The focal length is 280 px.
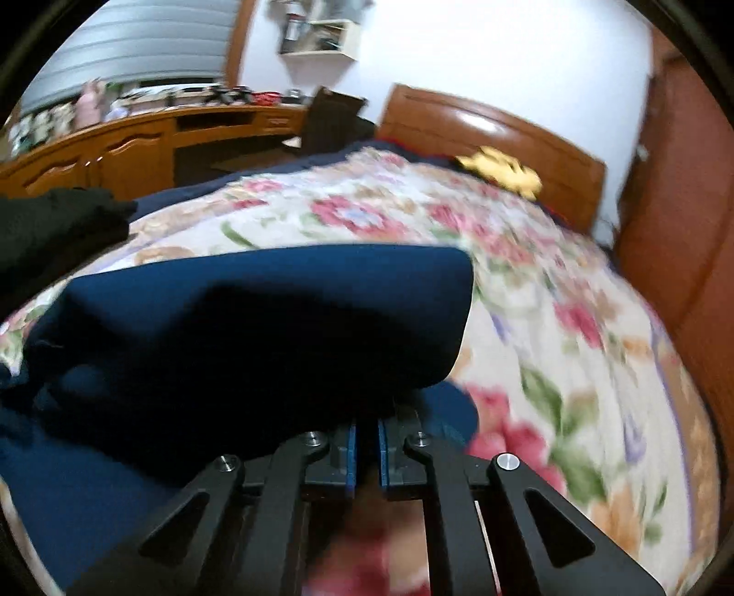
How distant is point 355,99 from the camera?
3.889 feet

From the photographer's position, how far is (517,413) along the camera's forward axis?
23.6 cm

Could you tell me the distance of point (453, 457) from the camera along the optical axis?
0.223ft

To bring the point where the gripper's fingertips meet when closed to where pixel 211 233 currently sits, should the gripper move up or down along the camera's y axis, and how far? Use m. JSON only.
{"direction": "up", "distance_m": 0.156}

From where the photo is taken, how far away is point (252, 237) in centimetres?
40.6

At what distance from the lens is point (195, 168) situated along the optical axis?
1.113 m

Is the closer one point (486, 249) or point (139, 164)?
point (486, 249)

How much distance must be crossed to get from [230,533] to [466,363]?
0.269 meters

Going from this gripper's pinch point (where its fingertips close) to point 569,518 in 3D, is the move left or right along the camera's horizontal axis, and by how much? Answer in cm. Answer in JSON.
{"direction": "right", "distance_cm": 4.5}

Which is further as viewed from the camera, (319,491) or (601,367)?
(601,367)

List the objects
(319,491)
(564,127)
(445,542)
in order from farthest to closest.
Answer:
(564,127)
(319,491)
(445,542)

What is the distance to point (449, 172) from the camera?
1.278m

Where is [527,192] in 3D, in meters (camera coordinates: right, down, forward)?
(0.828, -0.602, 1.222)

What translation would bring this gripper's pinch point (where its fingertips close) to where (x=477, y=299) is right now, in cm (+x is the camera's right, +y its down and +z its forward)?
(16.3, -5.4, 27.0)

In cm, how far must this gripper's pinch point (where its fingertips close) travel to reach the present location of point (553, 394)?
25.6

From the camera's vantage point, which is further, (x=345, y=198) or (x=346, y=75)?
(x=346, y=75)

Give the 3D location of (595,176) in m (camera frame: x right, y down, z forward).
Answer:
(1.365, -0.795, 1.173)

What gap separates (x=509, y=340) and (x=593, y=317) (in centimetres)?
30.0

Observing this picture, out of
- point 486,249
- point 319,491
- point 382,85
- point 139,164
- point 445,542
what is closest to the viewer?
point 445,542

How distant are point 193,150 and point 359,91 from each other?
3.927ft

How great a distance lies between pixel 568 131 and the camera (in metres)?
1.165

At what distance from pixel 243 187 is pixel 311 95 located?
171.4cm

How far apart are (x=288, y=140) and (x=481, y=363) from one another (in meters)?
1.613

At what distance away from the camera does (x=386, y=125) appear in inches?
61.31

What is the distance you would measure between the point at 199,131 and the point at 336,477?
1448 millimetres

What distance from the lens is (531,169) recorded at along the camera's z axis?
4.329 ft

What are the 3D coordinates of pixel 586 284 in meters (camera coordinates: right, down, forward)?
(0.581, -0.070, 0.597)
